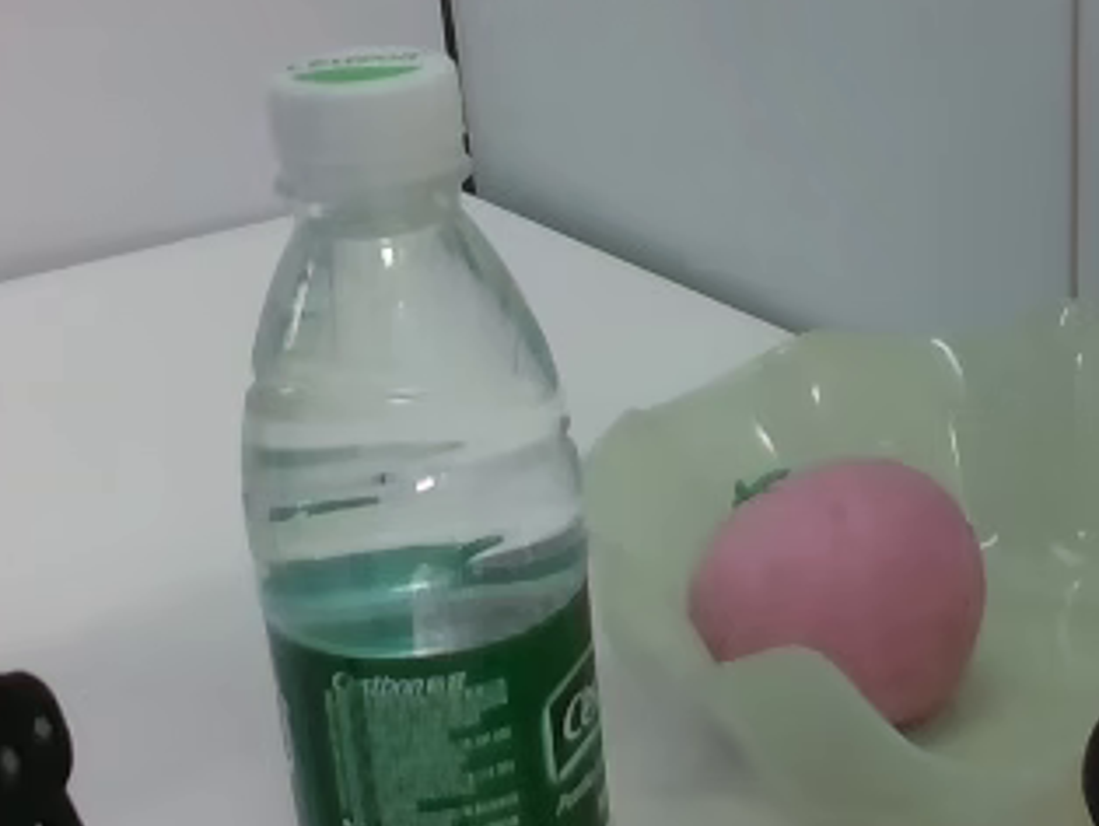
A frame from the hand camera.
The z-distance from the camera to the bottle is 35.7 centimeters.
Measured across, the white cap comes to 3.1 centimeters.
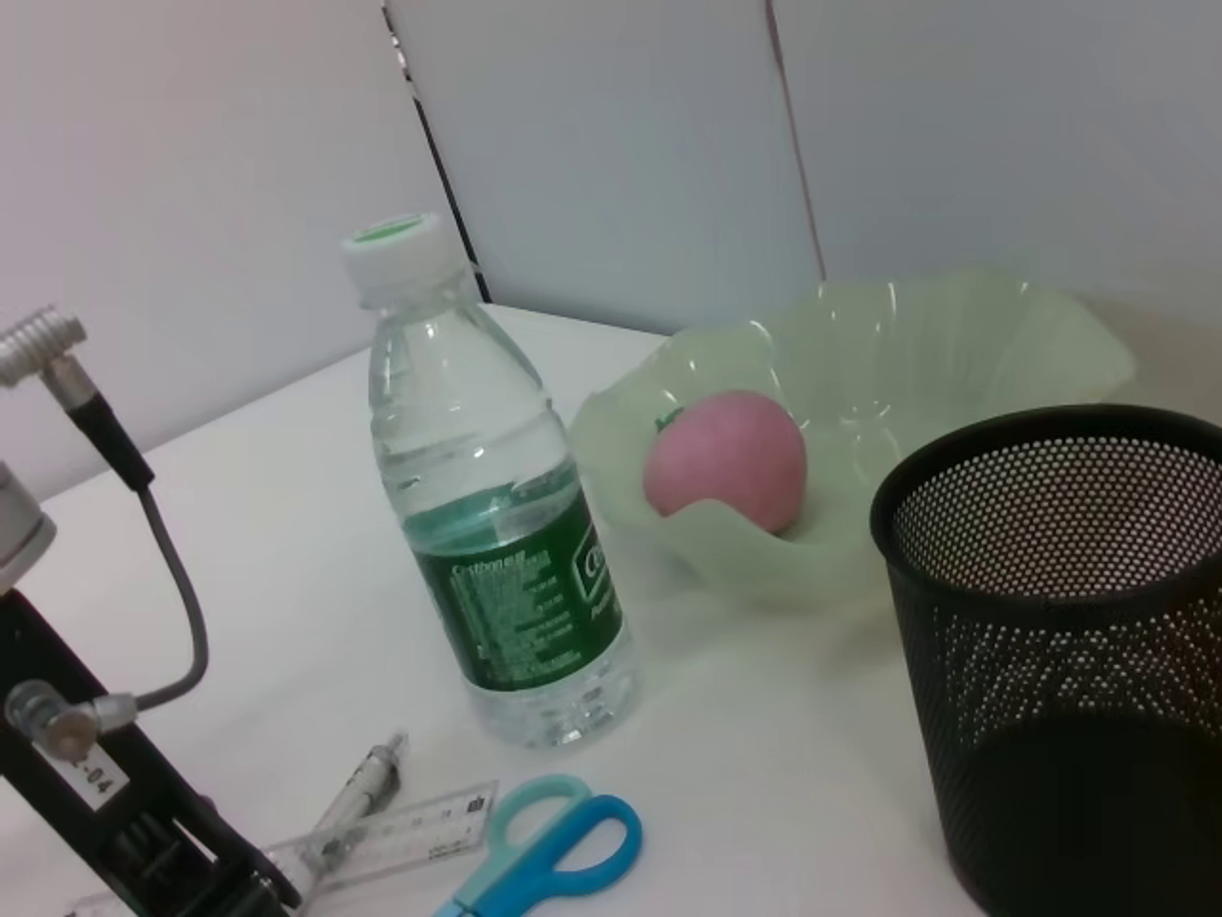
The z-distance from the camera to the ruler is 37.0 centimeters.
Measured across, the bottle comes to 5.7 centimeters.
